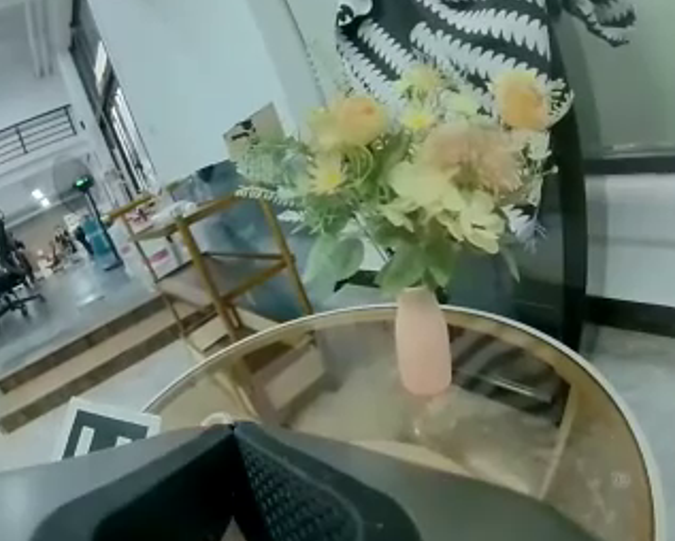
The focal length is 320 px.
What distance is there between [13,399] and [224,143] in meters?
1.985

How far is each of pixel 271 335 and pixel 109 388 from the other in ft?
4.120

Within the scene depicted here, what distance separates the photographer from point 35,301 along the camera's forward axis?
7.769 feet

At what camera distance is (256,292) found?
136.8cm

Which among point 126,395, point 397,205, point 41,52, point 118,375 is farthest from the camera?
point 41,52

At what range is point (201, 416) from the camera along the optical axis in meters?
0.417

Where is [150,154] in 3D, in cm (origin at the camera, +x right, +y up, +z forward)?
(-193.0, 127.5, 290.9)

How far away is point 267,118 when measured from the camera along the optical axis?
1.476 m

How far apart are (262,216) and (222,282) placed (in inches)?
21.09

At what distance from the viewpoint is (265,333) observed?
0.562 metres

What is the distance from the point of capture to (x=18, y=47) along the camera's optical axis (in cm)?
299.5

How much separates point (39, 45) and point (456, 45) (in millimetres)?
6509

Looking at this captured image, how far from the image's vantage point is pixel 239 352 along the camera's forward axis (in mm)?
525

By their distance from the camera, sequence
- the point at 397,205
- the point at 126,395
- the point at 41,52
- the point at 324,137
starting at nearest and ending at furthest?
the point at 324,137 < the point at 397,205 < the point at 126,395 < the point at 41,52

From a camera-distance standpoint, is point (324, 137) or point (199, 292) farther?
point (199, 292)

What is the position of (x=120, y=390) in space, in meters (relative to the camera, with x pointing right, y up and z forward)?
(-0.973, -0.582, 1.212)

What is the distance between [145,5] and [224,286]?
238.9 centimetres

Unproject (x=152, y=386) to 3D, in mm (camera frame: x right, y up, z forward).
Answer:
(-789, -530, 1212)

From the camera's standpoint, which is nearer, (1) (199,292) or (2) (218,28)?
(1) (199,292)

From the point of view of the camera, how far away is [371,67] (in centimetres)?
61.3

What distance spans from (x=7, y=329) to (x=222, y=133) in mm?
2494

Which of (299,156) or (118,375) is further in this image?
(118,375)

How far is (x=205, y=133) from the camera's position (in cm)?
196.2
